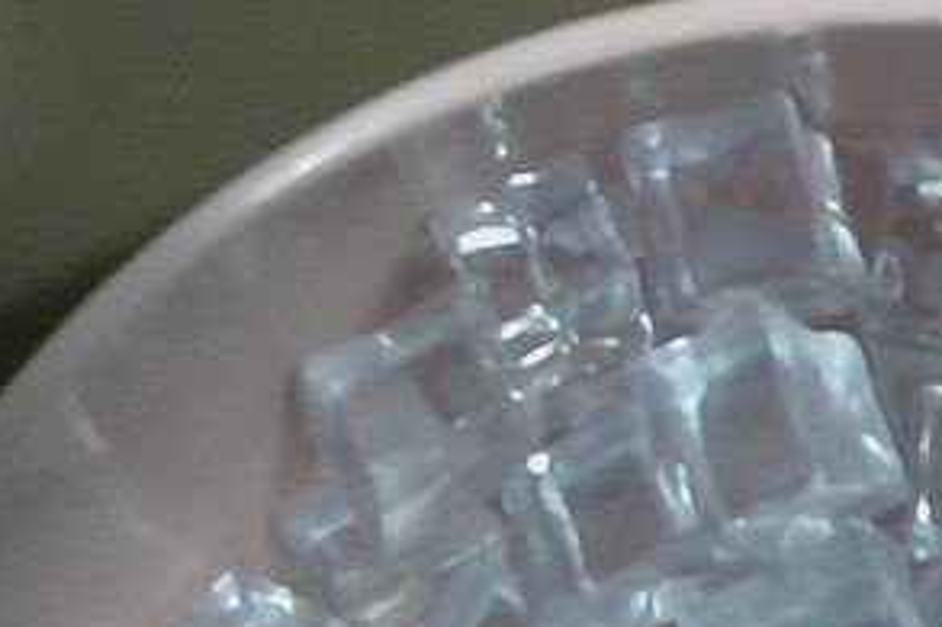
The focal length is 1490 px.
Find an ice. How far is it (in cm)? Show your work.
Location: (737, 191)
Endpoints: (645, 233), (841, 195)
Apparent size = sqrt((841 - 645)^2 + (233 - 195)^2) = 200 px
Real size: about 2.3 cm
Distance = focal length * real size / apparent size = 1490 * 2.3 / 200 = 17.1 cm
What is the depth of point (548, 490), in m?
0.17
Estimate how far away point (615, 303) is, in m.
0.17
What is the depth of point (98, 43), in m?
0.22
